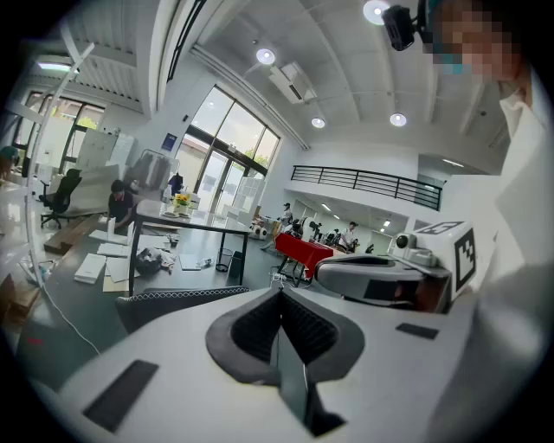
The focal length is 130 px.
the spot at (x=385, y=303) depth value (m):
0.08
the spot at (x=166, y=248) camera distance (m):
1.61
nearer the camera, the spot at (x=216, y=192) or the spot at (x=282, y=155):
spot at (x=216, y=192)
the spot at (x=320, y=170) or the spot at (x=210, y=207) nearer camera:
spot at (x=210, y=207)
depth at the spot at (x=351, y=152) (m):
4.69
